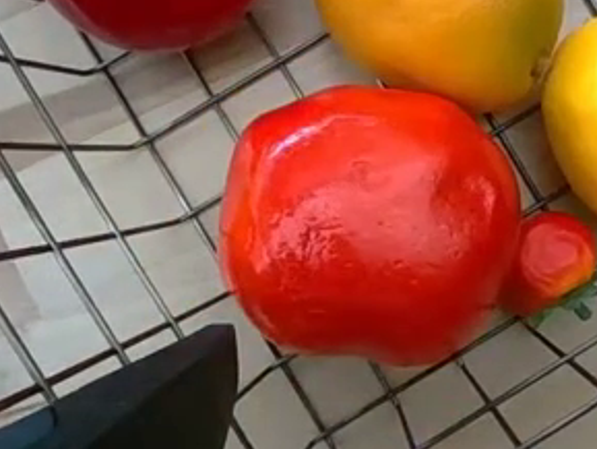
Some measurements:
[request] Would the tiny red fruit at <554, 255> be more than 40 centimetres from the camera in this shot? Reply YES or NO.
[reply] NO
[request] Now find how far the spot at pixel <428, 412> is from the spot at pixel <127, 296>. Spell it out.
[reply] eleven centimetres
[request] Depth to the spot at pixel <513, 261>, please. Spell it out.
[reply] nineteen centimetres
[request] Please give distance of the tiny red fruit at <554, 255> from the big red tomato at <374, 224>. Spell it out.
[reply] six centimetres
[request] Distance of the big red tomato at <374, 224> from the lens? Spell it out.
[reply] sixteen centimetres
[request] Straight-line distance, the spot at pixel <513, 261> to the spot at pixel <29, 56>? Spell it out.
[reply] seventeen centimetres
